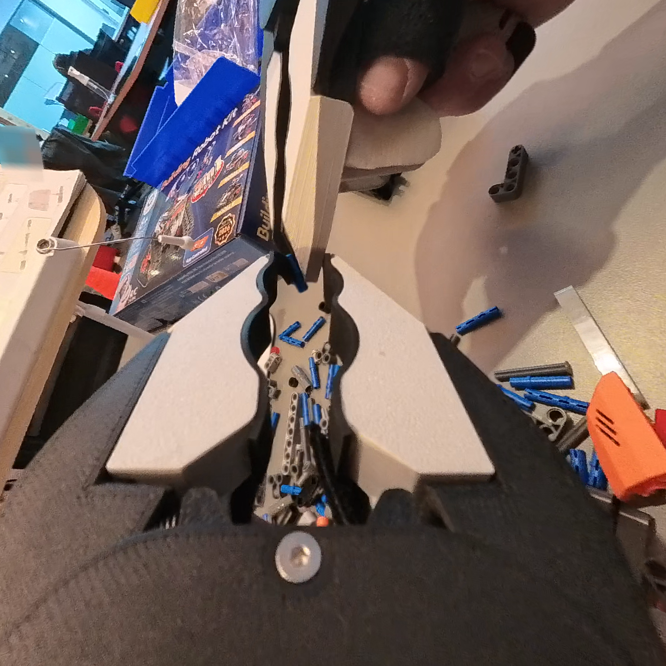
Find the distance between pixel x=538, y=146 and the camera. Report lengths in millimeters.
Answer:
213 millimeters.
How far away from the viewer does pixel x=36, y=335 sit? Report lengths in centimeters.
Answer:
21.6 centimeters.
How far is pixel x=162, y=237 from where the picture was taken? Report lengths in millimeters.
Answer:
248 millimeters.
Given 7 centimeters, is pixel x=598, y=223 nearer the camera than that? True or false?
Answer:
False.
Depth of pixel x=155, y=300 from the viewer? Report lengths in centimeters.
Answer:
42.9 centimeters.
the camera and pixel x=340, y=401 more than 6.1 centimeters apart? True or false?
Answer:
True.
